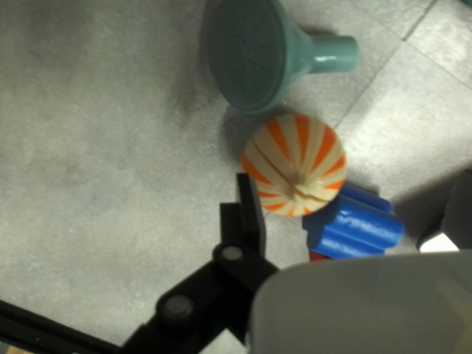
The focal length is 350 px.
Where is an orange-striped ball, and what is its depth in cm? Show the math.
Location: (294, 155)
Endpoints: (273, 119), (318, 208)
Span in the image = sqrt((318 - 273)^2 + (208 - 119)^2) = 100 px
True span: about 4.9 cm
Distance from the camera = focal length * true span / span in the image = 350 * 4.9 / 100 = 17.2 cm
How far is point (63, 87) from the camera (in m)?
0.187
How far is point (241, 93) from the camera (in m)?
0.161
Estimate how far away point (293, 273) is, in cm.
8.1
